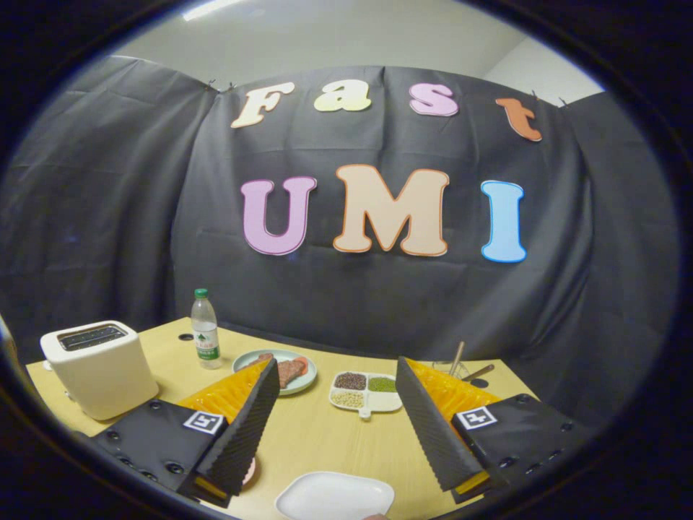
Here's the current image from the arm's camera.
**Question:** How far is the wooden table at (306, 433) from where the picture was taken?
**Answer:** 12.1 inches.

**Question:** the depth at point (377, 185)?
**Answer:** 27.5 inches.

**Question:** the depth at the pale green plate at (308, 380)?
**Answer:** 18.7 inches.

